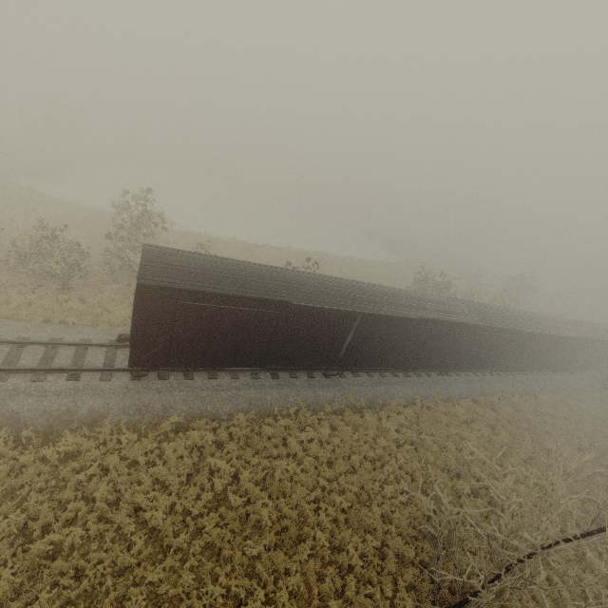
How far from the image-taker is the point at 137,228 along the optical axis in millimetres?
18562

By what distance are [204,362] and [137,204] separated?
39.0ft

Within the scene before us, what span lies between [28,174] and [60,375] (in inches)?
1192

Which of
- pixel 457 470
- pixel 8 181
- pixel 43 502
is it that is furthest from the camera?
pixel 8 181

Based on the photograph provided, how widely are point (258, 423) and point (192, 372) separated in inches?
148

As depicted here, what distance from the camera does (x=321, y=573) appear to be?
9438 mm

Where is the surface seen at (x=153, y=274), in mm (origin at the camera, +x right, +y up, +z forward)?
(-5185, 1031, 10469)

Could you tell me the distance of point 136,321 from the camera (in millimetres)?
10617

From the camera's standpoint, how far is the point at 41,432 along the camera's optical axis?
1000cm

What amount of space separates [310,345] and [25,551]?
1076 cm

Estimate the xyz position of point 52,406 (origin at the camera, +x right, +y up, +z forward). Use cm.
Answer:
(-872, -355, 1055)

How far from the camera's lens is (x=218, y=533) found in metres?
9.43

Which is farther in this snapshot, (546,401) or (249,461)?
(546,401)

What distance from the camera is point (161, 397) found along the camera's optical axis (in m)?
12.3

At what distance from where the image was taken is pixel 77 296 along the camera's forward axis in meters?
16.5

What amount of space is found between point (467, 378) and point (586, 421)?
10561 millimetres

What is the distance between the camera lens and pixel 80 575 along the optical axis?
25.2 feet

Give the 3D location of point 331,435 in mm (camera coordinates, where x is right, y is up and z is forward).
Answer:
(1271, -6178, 14273)

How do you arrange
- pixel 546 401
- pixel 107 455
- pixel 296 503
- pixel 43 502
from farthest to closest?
pixel 546 401 > pixel 296 503 > pixel 107 455 > pixel 43 502

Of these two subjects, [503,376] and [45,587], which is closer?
[45,587]
